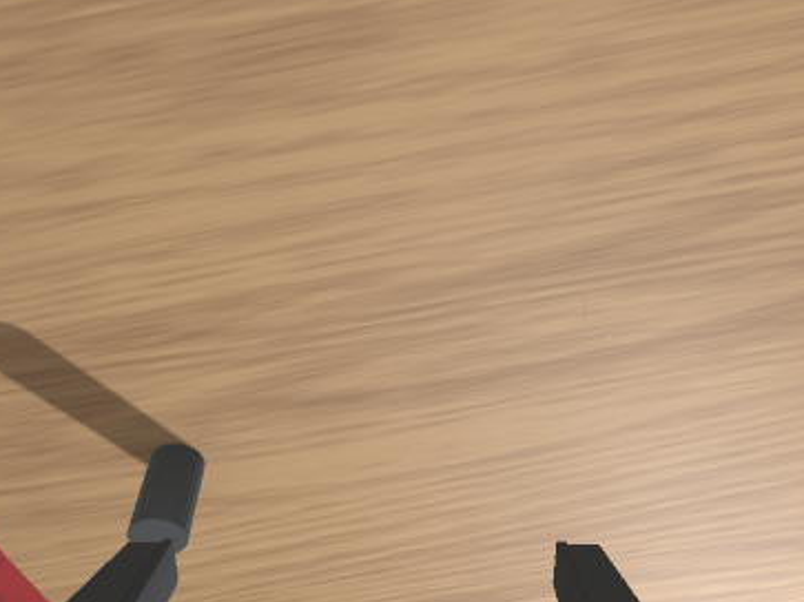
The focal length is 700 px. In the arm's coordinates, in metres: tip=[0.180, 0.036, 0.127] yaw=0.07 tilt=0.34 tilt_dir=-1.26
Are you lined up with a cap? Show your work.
Cap: at (167, 496)
Spot straight below the gripper: (362, 267)
Error right in the image ≈ -0.062 m
Error up in the image ≈ -0.065 m
Image right, in the arm's axes = (cos(yaw), sin(yaw)) = (cos(0.07), sin(0.07)) = (0.998, 0.070)
Image up, in the arm's axes = (-sin(yaw), cos(yaw)) = (-0.070, 0.998)
Move = error right * image right + error up * image up = -0.062 * (0.998, 0.070) + (-0.065) * (-0.070, 0.998) = (-0.057, -0.069) m
New position = tip + move = (0.180, 0.036) + (-0.057, -0.069) = (0.123, -0.033) m
Length of the move = sqrt((-0.057)^2 + (-0.069)^2) = 0.089 m
Lined up (within 0.02 m)? 0.089 >= 0.02, so no
